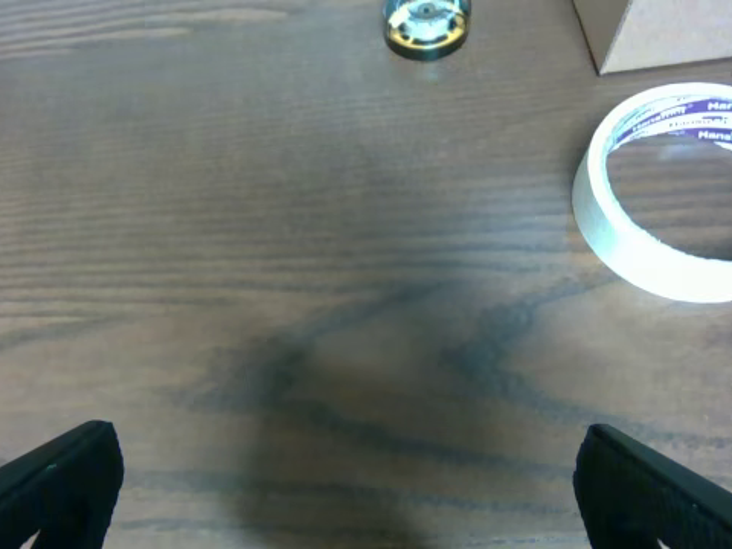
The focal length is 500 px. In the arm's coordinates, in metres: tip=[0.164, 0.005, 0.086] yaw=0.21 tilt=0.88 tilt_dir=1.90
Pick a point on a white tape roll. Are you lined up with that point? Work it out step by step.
White tape roll: at (717, 113)
Where the gripper would land, going straight down: (375, 472)
Gap right in the image ≈ 0.148 m
Gap up in the image ≈ 0.141 m
Image right, in the arm's axes = (cos(yaw), sin(yaw)) = (cos(0.21), sin(0.21)) = (0.978, 0.208)
Image up, in the arm's axes = (-sin(yaw), cos(yaw)) = (-0.208, 0.978)
Move = gap right × image right + gap up × image up = 0.148 × (0.978, 0.208) + 0.141 × (-0.208, 0.978) = (0.115, 0.169) m
New position = tip + move = (0.164, 0.005) + (0.115, 0.169) = (0.279, 0.174) m
Length of the move = √(0.115² + 0.169²) = 0.204 m
Lined up (within 0.02 m)? 0.204 ≥ 0.02, so no
